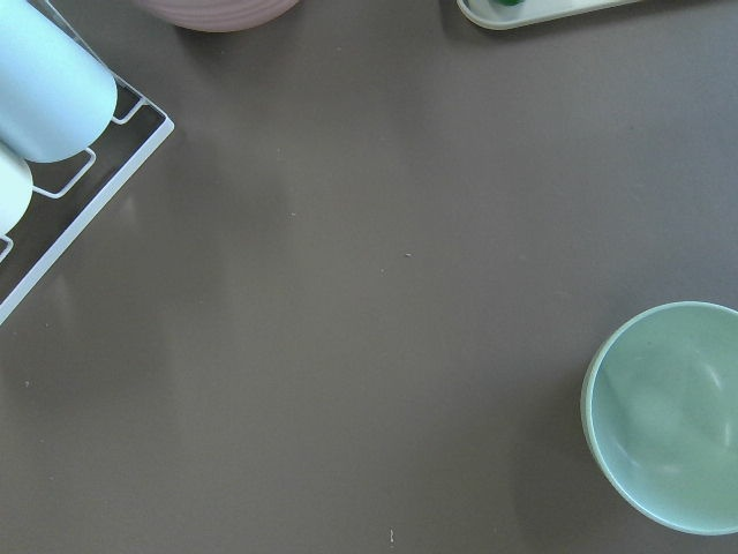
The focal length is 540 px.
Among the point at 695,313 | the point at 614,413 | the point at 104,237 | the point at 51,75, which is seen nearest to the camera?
the point at 51,75

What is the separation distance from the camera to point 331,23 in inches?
16.81

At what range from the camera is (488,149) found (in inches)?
16.02

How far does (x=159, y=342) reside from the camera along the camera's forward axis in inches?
15.18

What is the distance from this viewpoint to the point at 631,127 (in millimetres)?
408

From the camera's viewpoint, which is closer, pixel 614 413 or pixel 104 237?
pixel 614 413

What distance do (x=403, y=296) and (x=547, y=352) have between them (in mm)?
110

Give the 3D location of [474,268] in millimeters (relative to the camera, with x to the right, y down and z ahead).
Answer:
(77, -9, 391)

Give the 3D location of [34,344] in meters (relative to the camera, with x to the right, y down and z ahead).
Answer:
(-0.242, 0.046, 0.387)

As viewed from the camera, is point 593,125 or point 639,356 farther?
point 593,125

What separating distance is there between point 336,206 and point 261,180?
0.198ft

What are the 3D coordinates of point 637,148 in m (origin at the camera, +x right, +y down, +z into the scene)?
(0.202, -0.100, 0.405)

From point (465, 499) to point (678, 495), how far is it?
136 mm

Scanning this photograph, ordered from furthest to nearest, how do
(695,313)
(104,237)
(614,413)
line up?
1. (104,237)
2. (614,413)
3. (695,313)

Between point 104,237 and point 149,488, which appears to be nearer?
point 149,488

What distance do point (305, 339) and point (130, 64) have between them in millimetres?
260

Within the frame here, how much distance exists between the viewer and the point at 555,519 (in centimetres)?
36.1

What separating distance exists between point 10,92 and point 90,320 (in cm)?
16.7

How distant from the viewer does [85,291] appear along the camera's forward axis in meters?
0.393

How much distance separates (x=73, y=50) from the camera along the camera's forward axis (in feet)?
0.999

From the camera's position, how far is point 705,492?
0.343 metres

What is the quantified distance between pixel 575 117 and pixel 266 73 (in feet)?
0.792

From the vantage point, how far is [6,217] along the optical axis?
31.3cm
